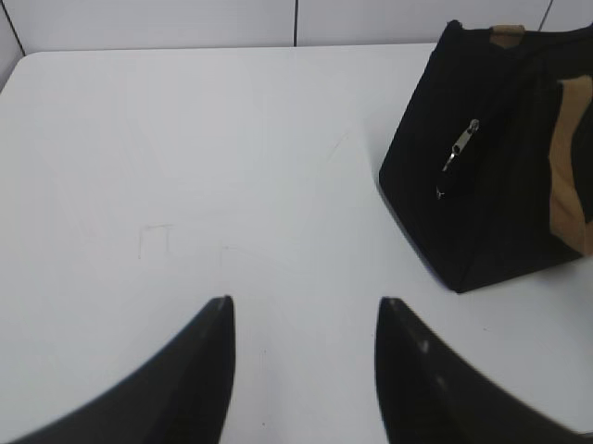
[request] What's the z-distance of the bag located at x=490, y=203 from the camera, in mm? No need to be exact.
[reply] 342 millimetres
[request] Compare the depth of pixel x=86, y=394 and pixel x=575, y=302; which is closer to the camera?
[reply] Pixel x=86, y=394
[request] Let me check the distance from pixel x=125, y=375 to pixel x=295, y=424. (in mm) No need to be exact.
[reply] 137 millimetres
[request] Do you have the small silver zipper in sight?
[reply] Yes
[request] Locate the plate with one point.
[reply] I can't find the plate in this picture.
